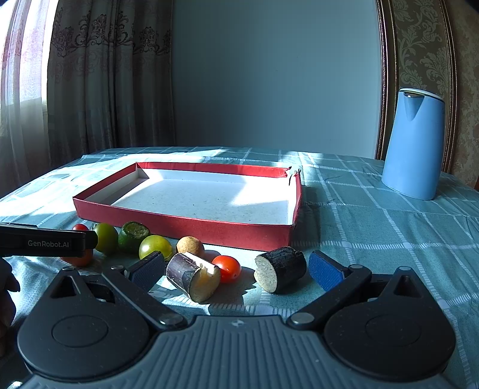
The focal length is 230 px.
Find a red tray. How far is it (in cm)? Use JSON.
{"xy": [186, 223], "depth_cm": 23.4}
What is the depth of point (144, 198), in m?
0.35
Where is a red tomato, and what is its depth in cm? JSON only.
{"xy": [228, 267], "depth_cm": 18.7}
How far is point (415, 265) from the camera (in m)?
0.19
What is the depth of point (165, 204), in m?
0.33
